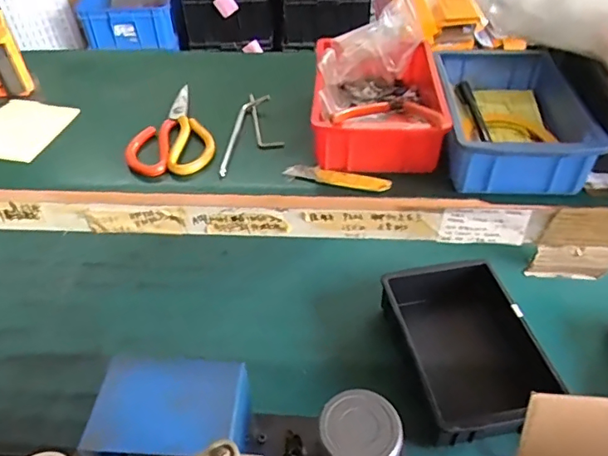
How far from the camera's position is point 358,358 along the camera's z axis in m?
0.861

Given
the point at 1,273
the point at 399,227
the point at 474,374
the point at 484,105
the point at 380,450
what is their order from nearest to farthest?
the point at 380,450
the point at 399,227
the point at 484,105
the point at 474,374
the point at 1,273

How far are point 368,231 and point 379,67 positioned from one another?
19.7 cm

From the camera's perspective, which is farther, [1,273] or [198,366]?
[1,273]

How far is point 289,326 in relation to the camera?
908 millimetres

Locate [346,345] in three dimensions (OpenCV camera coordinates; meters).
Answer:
(0.071, 0.196, 0.872)

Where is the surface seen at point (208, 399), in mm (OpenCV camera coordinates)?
(-87, 155, 472)

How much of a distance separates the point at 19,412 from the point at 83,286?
0.820 feet

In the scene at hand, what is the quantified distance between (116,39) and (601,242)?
2490 mm

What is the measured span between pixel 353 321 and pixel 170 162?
18.54 inches

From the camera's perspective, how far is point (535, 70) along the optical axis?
59.1 centimetres

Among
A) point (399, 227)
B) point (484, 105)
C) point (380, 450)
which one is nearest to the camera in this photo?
point (380, 450)

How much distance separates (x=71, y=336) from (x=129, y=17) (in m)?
1.990

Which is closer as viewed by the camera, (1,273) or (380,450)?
(380,450)

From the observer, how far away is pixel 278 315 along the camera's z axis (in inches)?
35.94

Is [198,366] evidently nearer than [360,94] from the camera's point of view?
Yes

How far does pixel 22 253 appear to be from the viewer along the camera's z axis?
3.619ft

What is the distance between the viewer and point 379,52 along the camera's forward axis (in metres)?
0.581

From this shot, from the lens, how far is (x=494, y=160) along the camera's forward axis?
473 mm

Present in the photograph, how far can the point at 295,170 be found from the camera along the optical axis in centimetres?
53.0

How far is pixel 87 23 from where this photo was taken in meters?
2.437

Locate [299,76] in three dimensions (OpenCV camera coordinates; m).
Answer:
(-0.006, -0.210, 0.720)

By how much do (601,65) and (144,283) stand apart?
2.601 feet
